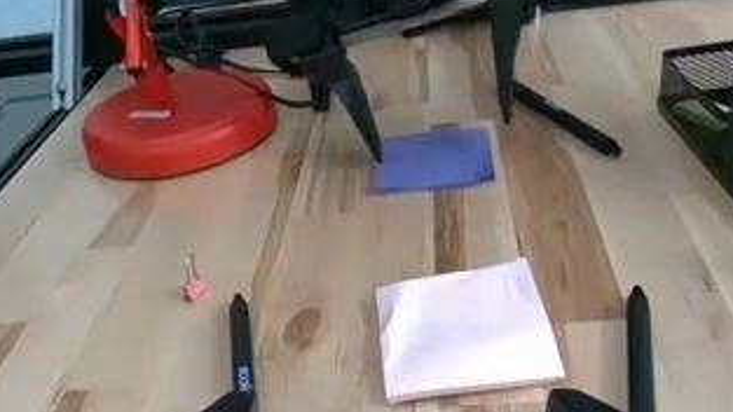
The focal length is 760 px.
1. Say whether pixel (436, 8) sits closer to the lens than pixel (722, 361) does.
Nope
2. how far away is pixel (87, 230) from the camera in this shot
0.486 m
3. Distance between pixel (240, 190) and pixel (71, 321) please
0.149 m
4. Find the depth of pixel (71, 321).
0.402 m
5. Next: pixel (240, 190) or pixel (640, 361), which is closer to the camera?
Pixel (640, 361)
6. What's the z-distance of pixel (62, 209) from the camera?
0.517 m
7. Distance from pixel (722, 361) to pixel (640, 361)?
0.035 m
